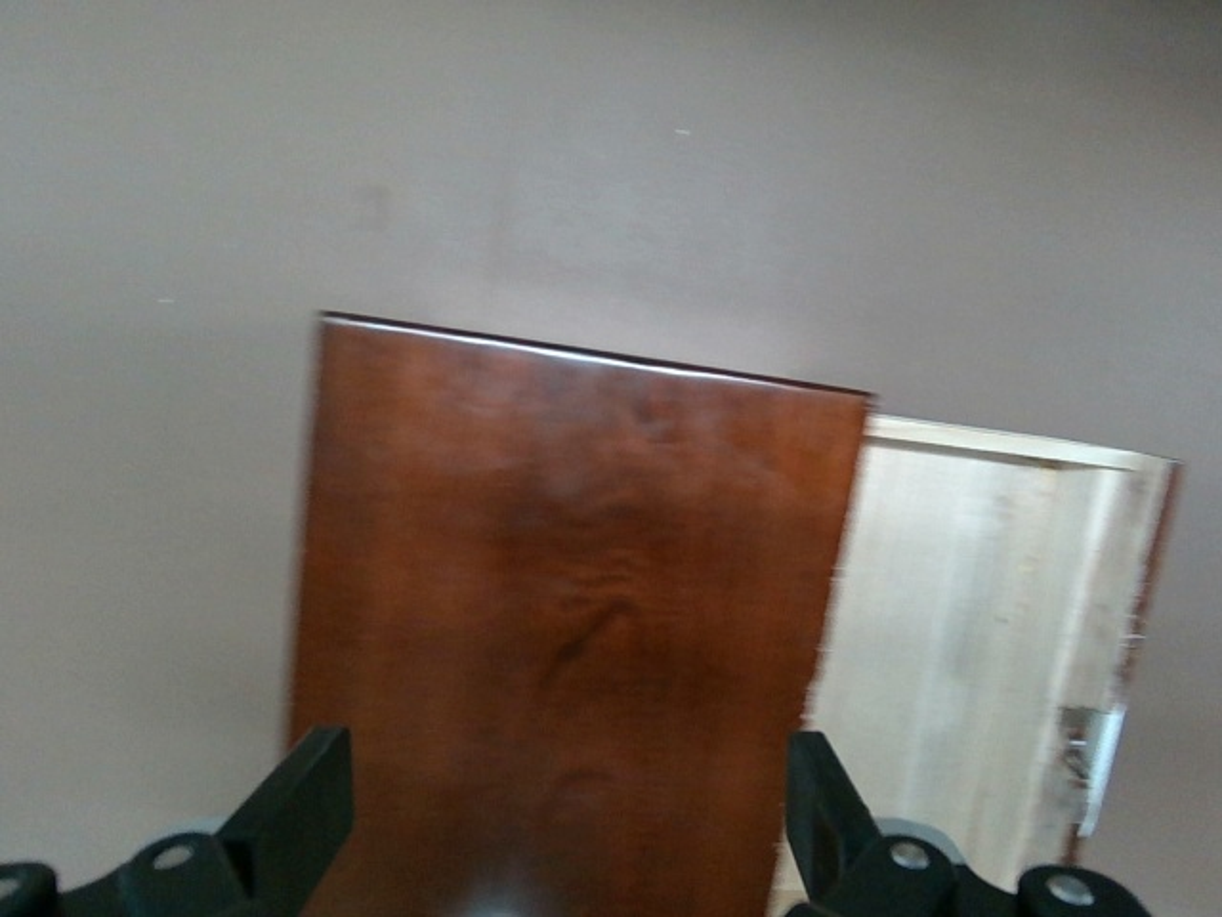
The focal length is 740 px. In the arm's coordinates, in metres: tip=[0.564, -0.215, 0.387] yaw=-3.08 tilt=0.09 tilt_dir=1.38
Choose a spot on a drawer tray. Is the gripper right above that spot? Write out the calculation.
Drawer tray: at (972, 648)
Where the gripper would land: (604, 529)
Error right in the picture ≈ 0.222 m
Error up in the picture ≈ -0.106 m
Picture right, in the arm's axes = (cos(yaw), sin(yaw)) = (cos(-3.08), sin(-3.08)) = (-0.998, -0.062)
Picture up, in the arm's axes = (-sin(yaw), cos(yaw)) = (0.062, -0.998)
Move = error right × picture right + error up × picture up = 0.222 × (-0.998, -0.062) + (-0.106) × (0.062, -0.998) = (-0.228, 0.092) m
New position = tip + move = (0.564, -0.215) + (-0.228, 0.092) = (0.336, -0.123) m
Distance to move = √((-0.228)² + 0.092²) = 0.246 m
Lined up (within 0.02 m)? 0.246 ≥ 0.02, so no
